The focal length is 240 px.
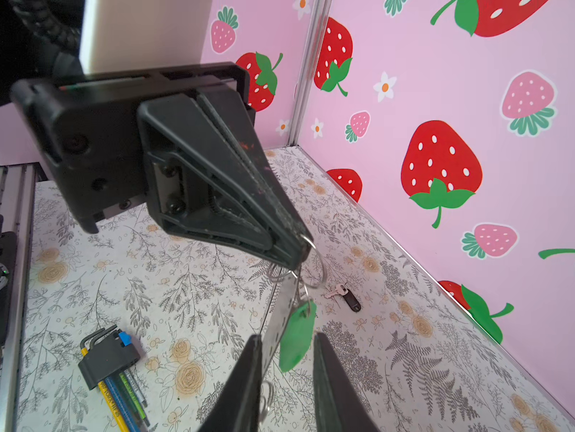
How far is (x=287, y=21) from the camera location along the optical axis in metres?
0.671

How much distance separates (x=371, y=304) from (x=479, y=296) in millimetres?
251

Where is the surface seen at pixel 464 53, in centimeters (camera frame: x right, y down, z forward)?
(34.0, -29.2, 45.5)

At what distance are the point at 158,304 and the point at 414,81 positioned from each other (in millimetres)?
674

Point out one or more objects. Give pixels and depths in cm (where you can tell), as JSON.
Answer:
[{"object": "worktop", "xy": [413, 355], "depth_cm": 44.0}, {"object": "green key", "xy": [298, 337]}, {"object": "black key", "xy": [348, 298], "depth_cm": 49.1}, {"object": "keyring", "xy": [277, 314]}]

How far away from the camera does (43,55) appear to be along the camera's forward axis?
132mm

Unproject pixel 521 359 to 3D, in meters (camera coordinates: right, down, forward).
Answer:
(0.470, 0.268, 0.490)

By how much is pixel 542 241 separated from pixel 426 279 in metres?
0.215

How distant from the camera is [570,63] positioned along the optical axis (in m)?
0.354

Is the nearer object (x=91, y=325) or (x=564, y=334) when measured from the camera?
(x=91, y=325)

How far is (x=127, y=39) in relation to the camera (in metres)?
0.099

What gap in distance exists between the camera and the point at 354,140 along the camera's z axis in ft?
2.327

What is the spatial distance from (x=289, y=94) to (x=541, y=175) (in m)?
0.676

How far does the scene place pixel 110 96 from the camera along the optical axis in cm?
8.7

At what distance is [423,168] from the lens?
0.568 m

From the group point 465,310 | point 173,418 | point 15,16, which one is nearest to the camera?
point 15,16

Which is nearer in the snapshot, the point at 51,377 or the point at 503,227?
the point at 51,377

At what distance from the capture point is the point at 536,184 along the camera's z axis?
0.416 metres
